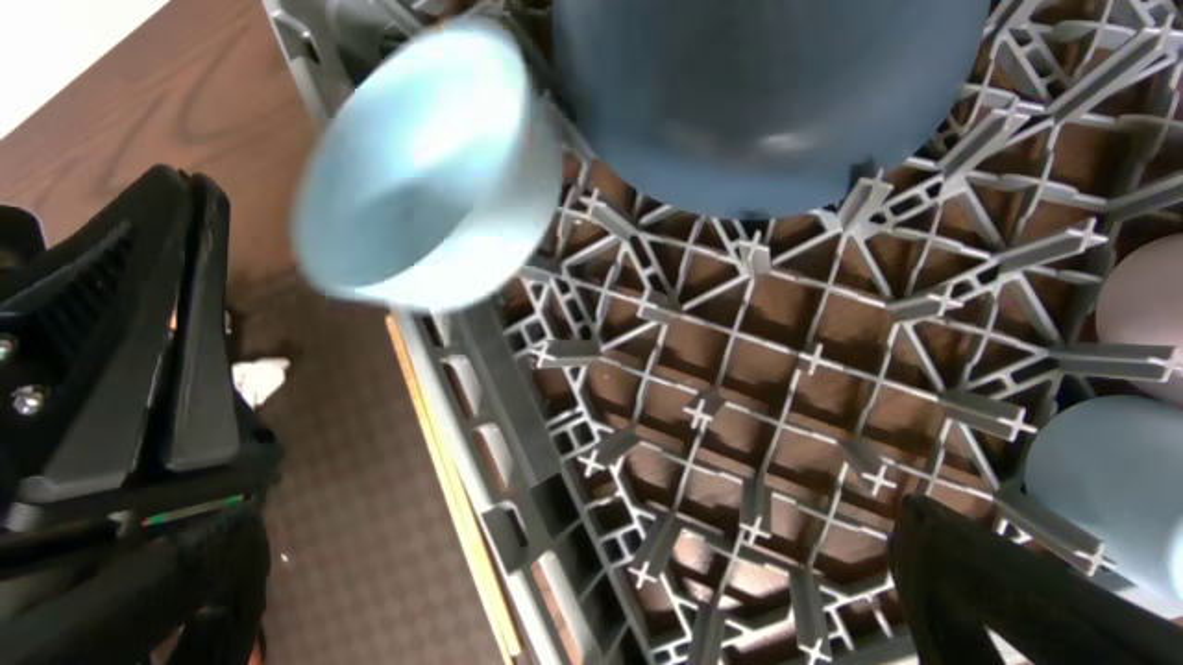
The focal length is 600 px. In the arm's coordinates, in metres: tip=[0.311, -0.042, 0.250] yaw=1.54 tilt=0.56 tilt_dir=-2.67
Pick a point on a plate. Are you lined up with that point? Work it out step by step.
Plate: pixel (758, 84)
Spot straight below the gripper: (711, 420)
Gap right in the image ≈ 0.027 m
Gap up in the image ≈ 0.145 m
Image right, in the arm's axes = (cos(yaw), sin(yaw)) = (cos(1.54), sin(1.54)) = (0.031, 1.000)
Image up, in the arm's axes = (-sin(yaw), cos(yaw)) = (-1.000, 0.031)
Move = gap right · image right + gap up · image up = 0.027 · (0.031, 1.000) + 0.145 · (-1.000, 0.031) = (-0.144, 0.031) m
Goal = tip + move = (0.311, -0.042) + (-0.144, 0.031) = (0.167, -0.011) m
Distance to move = √((-0.144)² + 0.031²) = 0.147 m
Lined up (within 0.02 m)? 0.147 ≥ 0.02, so no
